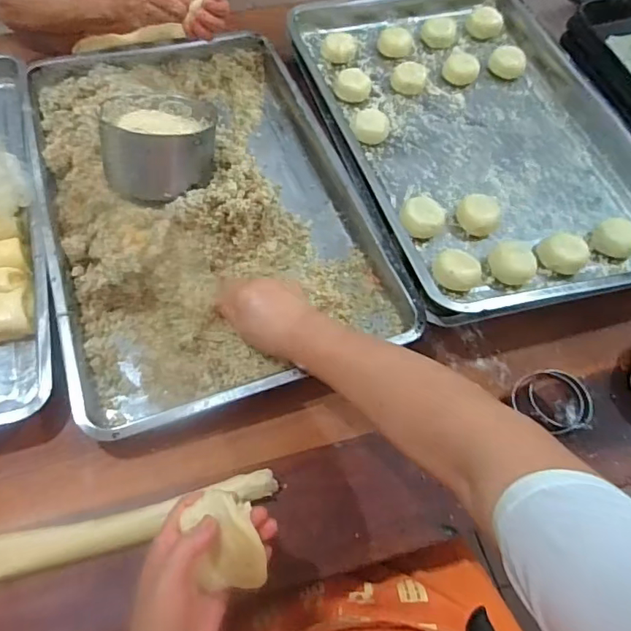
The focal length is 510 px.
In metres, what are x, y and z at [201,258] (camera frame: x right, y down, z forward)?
(-0.141, -0.068, 0.606)

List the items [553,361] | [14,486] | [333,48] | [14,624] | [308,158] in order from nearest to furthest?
[14,624] → [14,486] → [553,361] → [308,158] → [333,48]

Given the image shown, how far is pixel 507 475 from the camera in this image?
0.362 meters

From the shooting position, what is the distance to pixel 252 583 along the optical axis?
40.8cm

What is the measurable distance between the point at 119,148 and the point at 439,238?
402 millimetres

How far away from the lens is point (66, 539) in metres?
0.477

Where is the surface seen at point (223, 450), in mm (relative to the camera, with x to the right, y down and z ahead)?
(-101, 144, 537)

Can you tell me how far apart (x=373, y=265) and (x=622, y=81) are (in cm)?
47.5

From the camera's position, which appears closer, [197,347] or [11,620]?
[11,620]

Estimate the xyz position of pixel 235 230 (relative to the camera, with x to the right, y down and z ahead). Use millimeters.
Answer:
(-99, -102, 606)

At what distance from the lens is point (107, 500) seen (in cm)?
50.6

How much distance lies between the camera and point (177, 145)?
583 millimetres

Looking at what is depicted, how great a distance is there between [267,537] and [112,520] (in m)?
0.186

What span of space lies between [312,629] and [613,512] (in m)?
0.331

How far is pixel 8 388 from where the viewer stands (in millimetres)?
534

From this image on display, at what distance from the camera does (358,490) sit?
1.770 ft

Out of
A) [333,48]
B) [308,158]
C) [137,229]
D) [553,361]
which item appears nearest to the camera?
[137,229]

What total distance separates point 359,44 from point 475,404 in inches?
27.27

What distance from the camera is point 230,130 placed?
0.757 meters

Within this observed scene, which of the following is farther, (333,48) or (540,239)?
(333,48)

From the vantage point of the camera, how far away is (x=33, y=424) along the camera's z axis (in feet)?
1.681

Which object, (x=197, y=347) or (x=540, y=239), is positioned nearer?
(x=197, y=347)

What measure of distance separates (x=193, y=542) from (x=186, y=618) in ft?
0.172
